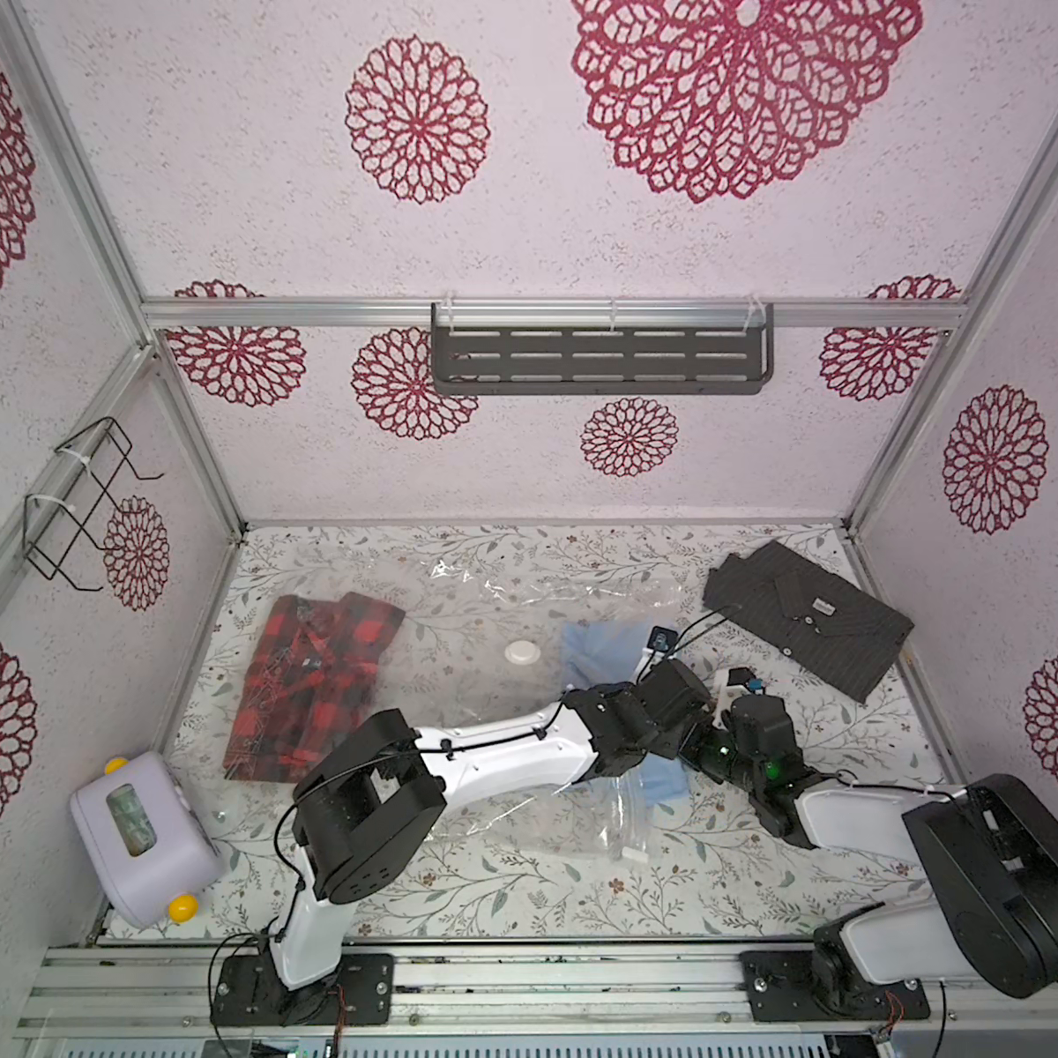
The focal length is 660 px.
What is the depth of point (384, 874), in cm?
50.4
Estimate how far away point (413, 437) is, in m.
1.136
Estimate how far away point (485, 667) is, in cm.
104.1
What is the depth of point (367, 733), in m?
0.507
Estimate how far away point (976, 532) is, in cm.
97.5
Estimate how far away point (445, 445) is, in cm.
115.1
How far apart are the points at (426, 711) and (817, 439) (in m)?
0.811
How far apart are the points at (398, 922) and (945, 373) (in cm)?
111.1
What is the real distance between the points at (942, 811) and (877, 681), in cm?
57.5
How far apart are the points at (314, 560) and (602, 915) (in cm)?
75.5
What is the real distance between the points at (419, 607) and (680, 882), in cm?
57.9
